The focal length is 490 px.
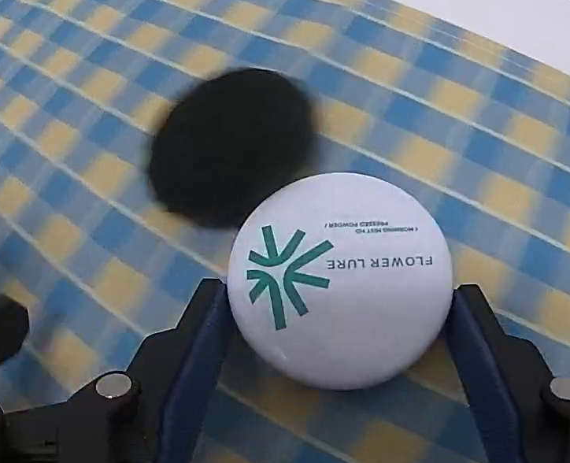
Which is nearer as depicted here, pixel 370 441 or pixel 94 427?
pixel 94 427

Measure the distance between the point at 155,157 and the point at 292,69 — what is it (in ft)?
0.183

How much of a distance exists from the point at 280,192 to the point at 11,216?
99mm

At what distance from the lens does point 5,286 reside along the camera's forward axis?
14.2cm

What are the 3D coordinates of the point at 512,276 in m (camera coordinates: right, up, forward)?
(0.064, -0.014, 0.126)

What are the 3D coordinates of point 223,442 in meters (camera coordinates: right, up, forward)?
(-0.017, -0.056, 0.119)

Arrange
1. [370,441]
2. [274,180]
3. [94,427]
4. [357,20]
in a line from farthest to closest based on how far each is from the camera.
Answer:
[357,20] → [274,180] → [370,441] → [94,427]

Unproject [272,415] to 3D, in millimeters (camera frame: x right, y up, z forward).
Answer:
(-4, -48, 121)

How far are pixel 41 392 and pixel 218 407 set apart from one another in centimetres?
5.6

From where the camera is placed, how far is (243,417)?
12.1cm

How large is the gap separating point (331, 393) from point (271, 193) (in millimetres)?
60

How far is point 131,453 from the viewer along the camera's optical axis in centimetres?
7.0

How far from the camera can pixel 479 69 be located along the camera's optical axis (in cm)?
15.4

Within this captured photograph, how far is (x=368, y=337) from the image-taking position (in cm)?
10.9

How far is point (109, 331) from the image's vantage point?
5.24 inches

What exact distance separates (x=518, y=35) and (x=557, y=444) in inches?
5.99

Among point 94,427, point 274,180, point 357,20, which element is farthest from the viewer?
point 357,20

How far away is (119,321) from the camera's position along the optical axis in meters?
0.134

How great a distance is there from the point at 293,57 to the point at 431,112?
0.053 metres

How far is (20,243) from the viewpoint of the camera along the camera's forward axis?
0.147 metres

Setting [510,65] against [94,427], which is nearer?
[94,427]

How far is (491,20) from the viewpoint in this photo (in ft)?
0.533
